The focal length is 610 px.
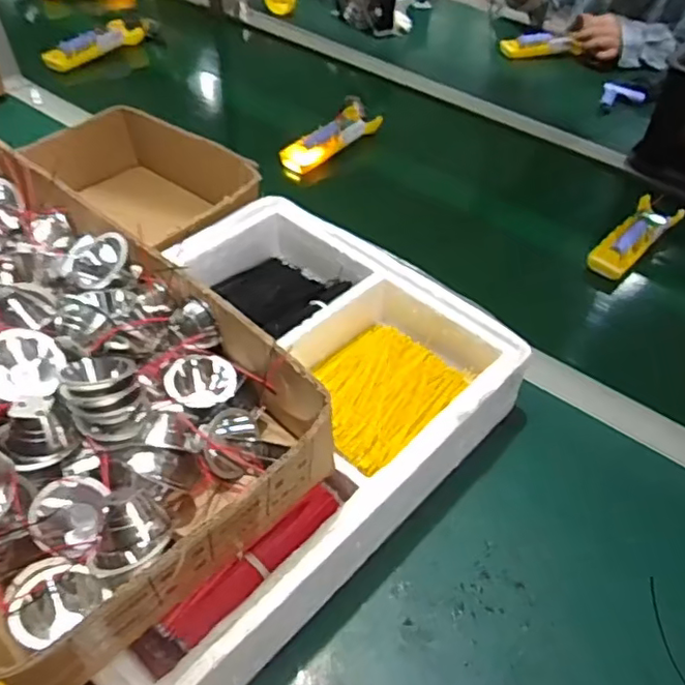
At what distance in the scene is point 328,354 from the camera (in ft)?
1.83

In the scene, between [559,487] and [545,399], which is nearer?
[559,487]

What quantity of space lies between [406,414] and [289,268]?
0.23m

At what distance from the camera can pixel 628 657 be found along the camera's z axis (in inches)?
15.46

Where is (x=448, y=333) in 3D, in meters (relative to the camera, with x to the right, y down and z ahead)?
(0.096, -0.006, 0.537)

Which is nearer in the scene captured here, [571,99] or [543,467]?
[543,467]

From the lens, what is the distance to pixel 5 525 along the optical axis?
34.6 cm

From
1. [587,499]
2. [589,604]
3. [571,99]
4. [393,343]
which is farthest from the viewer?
[571,99]

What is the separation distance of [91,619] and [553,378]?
17.69 inches

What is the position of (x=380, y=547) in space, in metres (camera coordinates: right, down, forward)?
(0.030, 0.156, 0.447)

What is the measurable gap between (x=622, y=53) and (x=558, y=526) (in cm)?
94.9

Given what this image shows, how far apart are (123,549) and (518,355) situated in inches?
12.78

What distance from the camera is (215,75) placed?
3.996ft

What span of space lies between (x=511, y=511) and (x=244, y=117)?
1.02 metres

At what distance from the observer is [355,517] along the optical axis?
393 millimetres

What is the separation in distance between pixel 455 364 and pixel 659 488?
0.652 feet

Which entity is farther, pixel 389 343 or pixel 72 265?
pixel 389 343

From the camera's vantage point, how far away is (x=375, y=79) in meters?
1.20

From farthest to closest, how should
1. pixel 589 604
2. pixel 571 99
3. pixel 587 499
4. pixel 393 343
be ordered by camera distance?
pixel 571 99
pixel 393 343
pixel 587 499
pixel 589 604

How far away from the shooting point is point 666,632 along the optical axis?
40.3 cm

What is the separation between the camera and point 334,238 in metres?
0.60

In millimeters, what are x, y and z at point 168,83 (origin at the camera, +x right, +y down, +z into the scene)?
(-322, -481, 1219)

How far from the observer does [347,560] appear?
0.43 m
